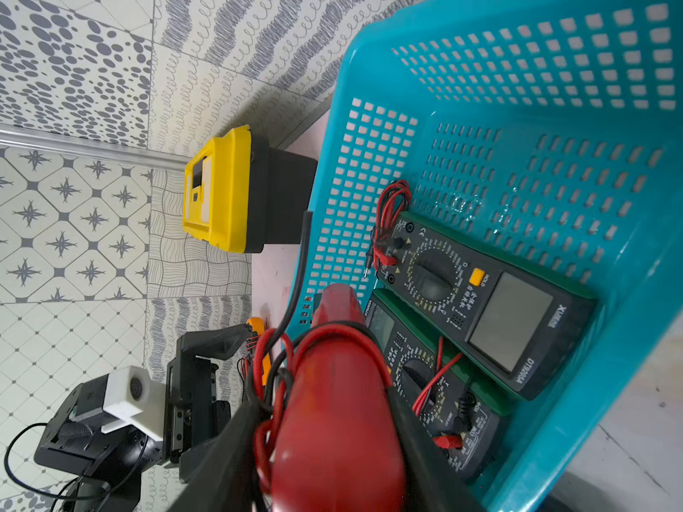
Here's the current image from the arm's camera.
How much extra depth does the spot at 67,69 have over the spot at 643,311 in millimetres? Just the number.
288
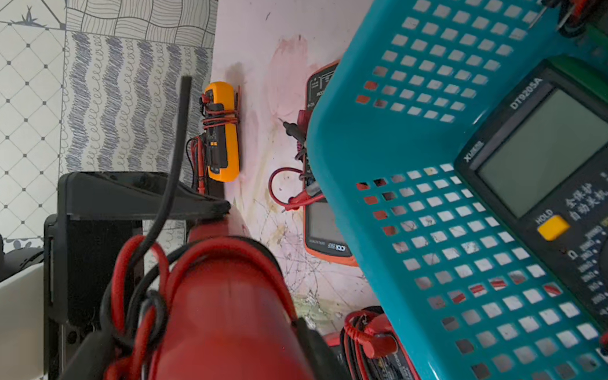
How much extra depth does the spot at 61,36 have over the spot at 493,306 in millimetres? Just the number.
289
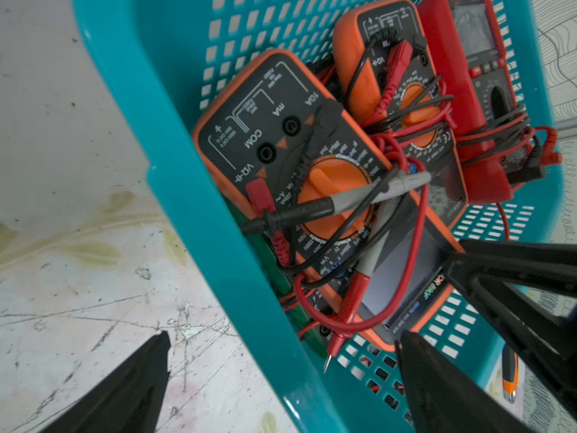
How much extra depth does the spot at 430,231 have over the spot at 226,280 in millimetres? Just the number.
69
